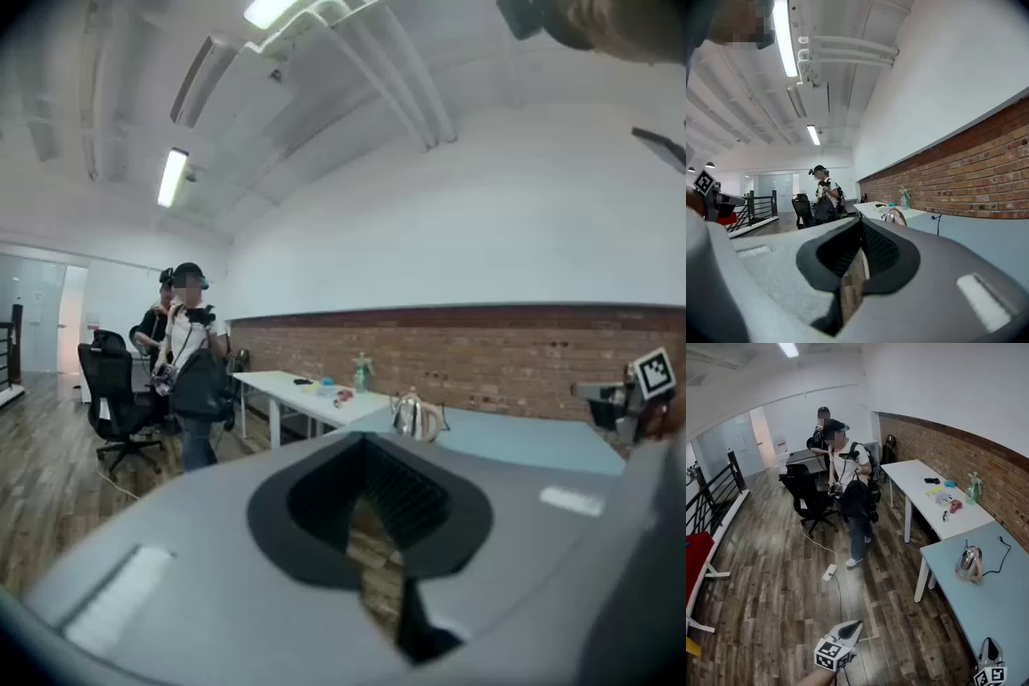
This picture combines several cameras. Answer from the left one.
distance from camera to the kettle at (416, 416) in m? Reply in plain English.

Close to 0.70 m.

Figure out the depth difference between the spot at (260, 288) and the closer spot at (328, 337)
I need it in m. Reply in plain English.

Roughly 0.57 m.

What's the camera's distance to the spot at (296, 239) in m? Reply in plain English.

Close to 2.01 m.

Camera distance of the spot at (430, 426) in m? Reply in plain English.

That's 0.68 m.

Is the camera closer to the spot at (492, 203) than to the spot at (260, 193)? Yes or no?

Yes

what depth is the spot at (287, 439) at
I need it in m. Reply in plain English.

It's about 2.06 m away.

